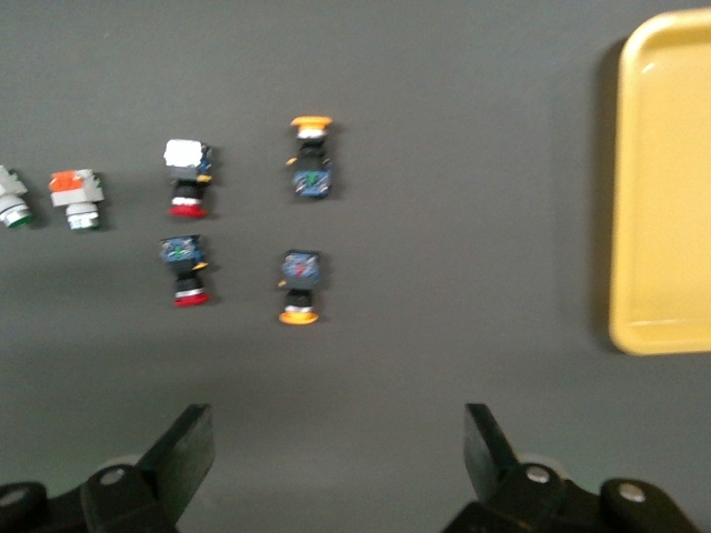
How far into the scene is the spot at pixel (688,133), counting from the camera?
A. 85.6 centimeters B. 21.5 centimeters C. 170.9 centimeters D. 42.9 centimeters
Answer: D
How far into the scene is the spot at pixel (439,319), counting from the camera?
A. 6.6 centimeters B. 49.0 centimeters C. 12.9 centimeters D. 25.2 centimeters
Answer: B
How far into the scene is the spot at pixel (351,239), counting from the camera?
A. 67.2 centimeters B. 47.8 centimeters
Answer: B
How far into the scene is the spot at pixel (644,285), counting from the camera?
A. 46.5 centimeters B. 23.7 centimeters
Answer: A
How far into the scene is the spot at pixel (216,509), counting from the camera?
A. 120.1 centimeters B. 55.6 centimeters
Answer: B
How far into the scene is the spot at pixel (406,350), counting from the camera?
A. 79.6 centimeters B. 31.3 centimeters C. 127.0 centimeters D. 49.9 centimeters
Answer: D
